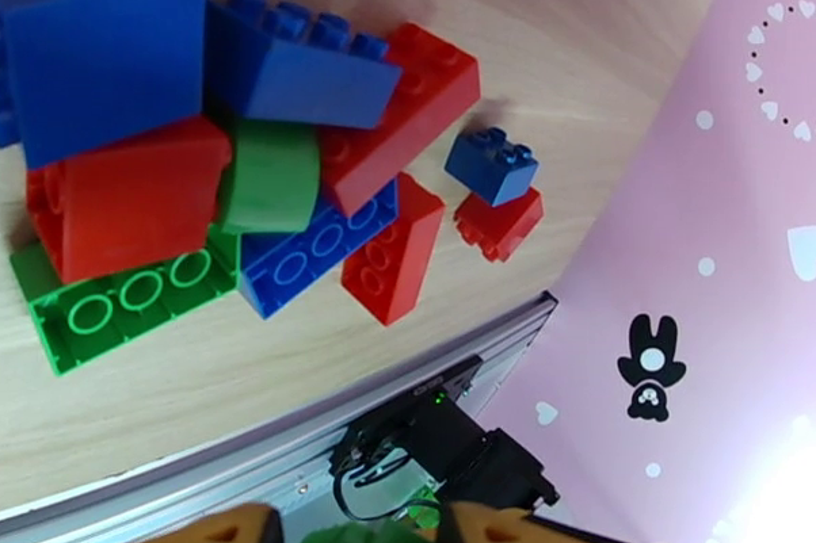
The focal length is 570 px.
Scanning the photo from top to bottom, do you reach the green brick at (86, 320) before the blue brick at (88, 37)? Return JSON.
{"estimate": "no"}

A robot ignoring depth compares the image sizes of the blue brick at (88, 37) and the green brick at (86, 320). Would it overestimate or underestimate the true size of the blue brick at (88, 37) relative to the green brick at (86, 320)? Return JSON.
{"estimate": "overestimate"}

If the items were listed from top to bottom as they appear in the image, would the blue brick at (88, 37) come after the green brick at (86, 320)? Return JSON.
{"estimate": "no"}

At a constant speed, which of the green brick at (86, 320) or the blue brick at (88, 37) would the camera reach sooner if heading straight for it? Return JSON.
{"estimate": "the blue brick"}

